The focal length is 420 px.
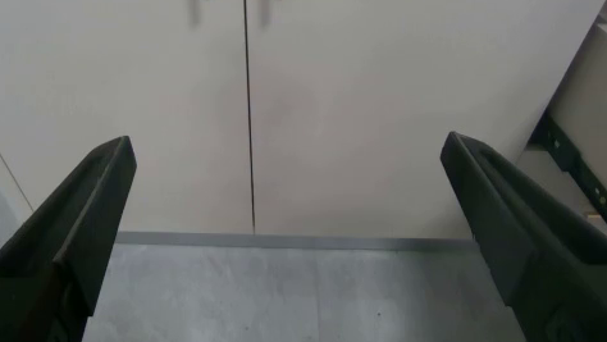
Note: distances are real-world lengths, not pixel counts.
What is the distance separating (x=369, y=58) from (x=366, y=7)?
0.216ft

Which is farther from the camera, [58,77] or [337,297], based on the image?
[337,297]

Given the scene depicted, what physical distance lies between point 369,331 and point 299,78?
483mm

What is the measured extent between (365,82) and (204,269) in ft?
1.64

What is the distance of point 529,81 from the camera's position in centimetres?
56.2

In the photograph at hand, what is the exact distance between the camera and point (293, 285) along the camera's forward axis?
0.82 metres

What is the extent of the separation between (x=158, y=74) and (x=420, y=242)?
62.5 cm

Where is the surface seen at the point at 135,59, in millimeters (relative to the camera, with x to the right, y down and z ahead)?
(-214, -142, 504)

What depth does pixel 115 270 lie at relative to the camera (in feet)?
2.62

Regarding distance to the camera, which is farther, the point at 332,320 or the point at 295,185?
the point at 332,320

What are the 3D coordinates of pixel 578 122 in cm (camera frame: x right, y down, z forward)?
(35.2, -6.3, 57.1)

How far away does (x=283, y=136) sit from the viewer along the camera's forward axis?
60.3 cm

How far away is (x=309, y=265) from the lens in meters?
0.85

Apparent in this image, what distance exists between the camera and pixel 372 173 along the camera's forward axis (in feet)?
2.18

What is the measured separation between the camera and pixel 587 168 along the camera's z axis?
1.843ft

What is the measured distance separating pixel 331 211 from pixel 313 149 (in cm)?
14.9

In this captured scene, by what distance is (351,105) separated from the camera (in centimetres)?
57.2

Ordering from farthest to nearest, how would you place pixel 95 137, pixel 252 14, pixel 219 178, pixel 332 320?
pixel 332 320, pixel 219 178, pixel 95 137, pixel 252 14

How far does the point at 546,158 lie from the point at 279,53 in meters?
0.42

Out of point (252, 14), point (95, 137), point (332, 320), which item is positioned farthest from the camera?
point (332, 320)

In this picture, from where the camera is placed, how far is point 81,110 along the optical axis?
0.55 meters

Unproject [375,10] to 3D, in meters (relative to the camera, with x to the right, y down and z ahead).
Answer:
(0.081, -0.183, 0.482)
